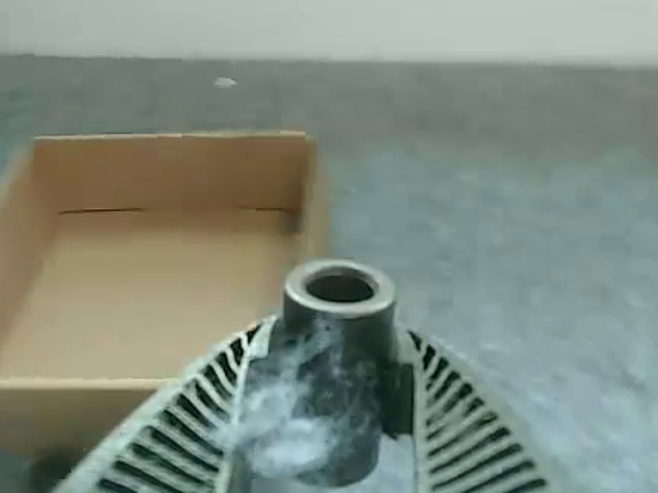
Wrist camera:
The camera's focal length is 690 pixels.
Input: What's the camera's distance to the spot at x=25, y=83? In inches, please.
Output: 20.2 in.
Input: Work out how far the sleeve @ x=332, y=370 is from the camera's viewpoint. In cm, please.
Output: 11.1 cm.
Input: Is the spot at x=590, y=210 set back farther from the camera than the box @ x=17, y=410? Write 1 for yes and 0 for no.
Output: 1
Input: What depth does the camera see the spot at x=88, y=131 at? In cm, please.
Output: 46.5 cm.
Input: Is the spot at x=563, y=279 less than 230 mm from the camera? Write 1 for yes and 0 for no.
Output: 0
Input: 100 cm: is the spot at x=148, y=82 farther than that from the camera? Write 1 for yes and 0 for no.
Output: 0
